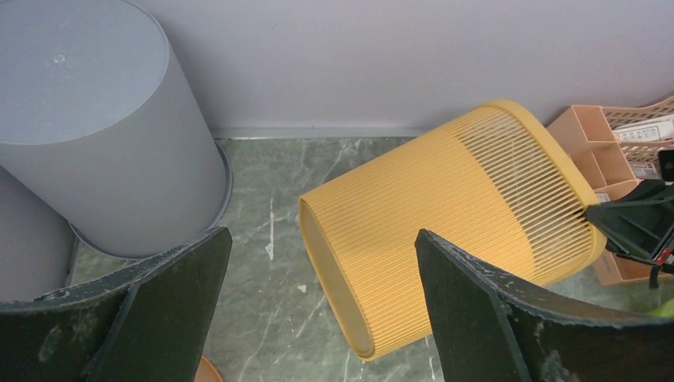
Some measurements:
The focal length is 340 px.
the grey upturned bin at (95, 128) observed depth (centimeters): 29
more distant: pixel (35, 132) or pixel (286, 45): pixel (286, 45)
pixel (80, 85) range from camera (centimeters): 31
